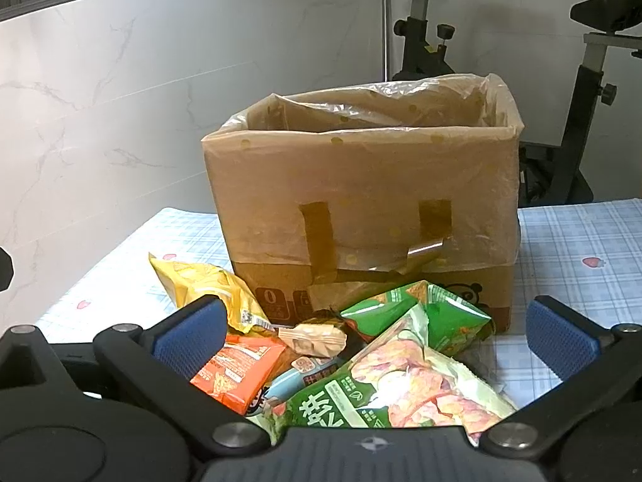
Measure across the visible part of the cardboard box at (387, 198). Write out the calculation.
True span: about 28.8 cm
Edge pixels: (211, 193), (518, 203)
Span in pixels = sqrt((518 - 211)^2 + (203 - 193)^2) = 307 px
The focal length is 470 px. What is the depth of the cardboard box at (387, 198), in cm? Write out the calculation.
Depth = focal length * true span / span in pixels = 470 * 28.8 / 307 = 44.1 cm
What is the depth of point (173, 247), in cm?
71.7
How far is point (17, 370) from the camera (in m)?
0.068
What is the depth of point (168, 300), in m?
0.574
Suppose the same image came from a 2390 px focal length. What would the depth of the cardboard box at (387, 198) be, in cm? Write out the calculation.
Depth = focal length * true span / span in pixels = 2390 * 28.8 / 307 = 224.2 cm
